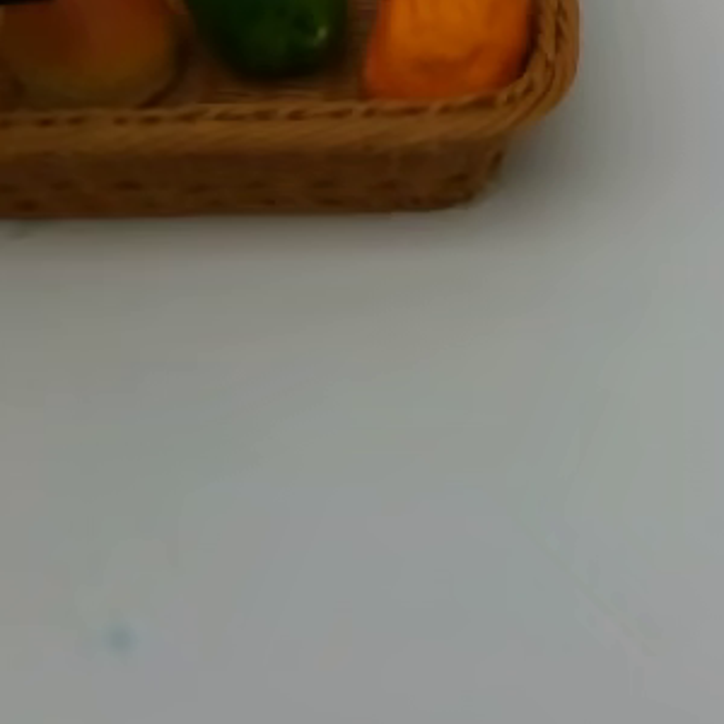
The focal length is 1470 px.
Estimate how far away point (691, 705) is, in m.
0.43
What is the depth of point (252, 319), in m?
0.54
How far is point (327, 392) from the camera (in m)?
0.52
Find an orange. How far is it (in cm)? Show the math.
Pixel: (452, 27)
Edge pixels: (377, 16), (529, 16)
Size in pixels = 529 - 377 = 152 px
Real size ≈ 5.9 cm
Depth = focal length × real size / size in pixels = 1470 × 5.9 / 152 = 57.1 cm
